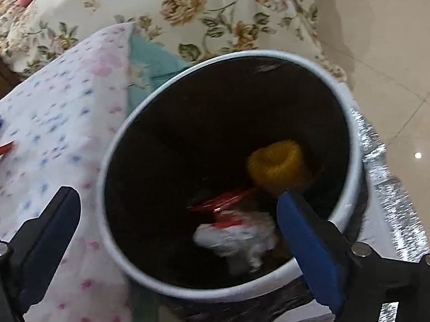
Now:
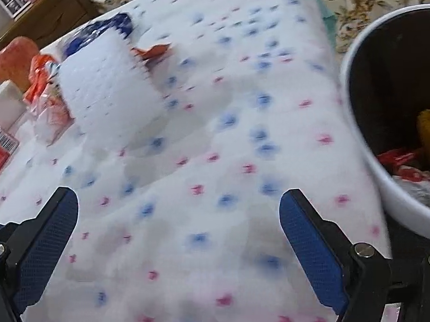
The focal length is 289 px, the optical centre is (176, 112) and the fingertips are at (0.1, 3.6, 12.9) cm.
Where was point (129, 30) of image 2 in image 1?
out of view
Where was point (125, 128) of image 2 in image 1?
out of view
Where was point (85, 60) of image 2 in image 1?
out of view
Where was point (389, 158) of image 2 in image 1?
[209, 206]
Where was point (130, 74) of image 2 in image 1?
out of view
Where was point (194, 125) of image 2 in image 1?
[11, 209]
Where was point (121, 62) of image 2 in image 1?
out of view
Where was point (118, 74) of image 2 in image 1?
out of view
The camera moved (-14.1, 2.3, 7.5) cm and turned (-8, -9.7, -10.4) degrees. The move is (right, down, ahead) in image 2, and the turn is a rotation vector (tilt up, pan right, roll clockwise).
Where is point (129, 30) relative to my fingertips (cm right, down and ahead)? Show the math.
Same point in image 1: out of view, so can't triangulate
Estimated depth ≈ 33.8 cm
Right of the camera ≈ -5.8 cm
Down from the camera ≈ -10.0 cm
From the fingertips = (right, down, depth) - fingertips = (-5.8, -10.0, 33.8) - (0.1, 3.6, 12.9) = (-5.9, -13.6, 20.9) cm
Would the fingertips close on that exact spot? no
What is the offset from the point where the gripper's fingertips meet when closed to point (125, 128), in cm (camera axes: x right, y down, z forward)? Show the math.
Same point in image 1: out of view, so can't triangulate
Estimated depth ≈ 19.2 cm
Right of the camera = (x - centre x) * depth / focal length = (125 - 176) * 19.2 / 289 = -3.4 cm
Down from the camera = (y - centre y) * depth / focal length = (128 - 112) * 19.2 / 289 = 1.1 cm
From the fingertips = (right, down, depth) - fingertips = (-3.4, 1.1, 19.2) - (0.1, 3.6, 12.9) = (-3.5, -2.5, 6.3) cm
Would the fingertips close on that exact spot? no
